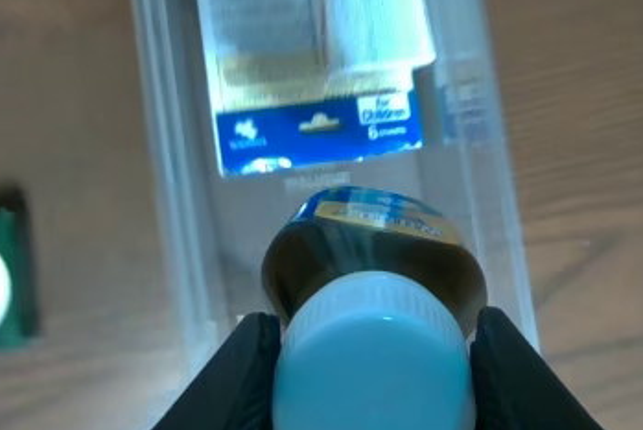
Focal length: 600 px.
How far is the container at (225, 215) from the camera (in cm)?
32.7
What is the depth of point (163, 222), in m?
0.30
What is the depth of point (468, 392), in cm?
8.1
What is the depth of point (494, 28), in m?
0.34
